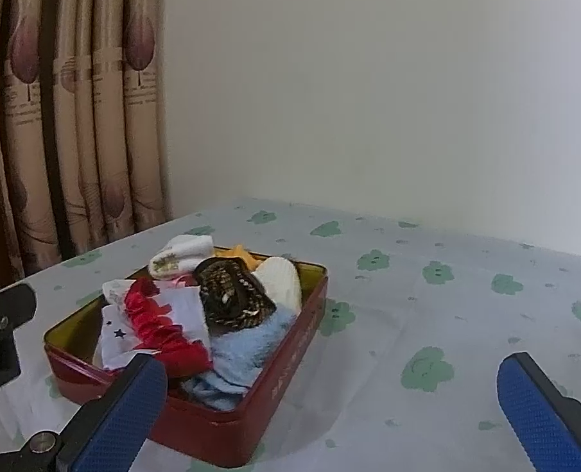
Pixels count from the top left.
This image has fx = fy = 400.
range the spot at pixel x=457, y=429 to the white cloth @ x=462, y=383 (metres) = 0.06
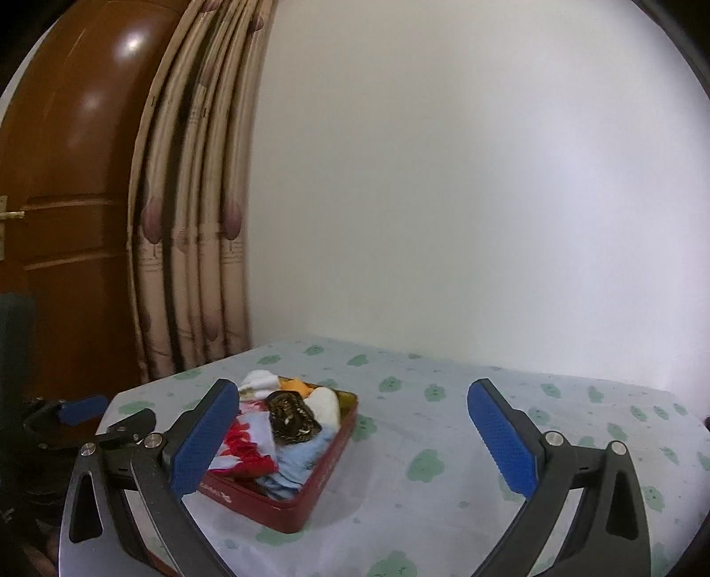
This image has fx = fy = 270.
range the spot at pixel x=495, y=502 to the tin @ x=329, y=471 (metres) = 0.20
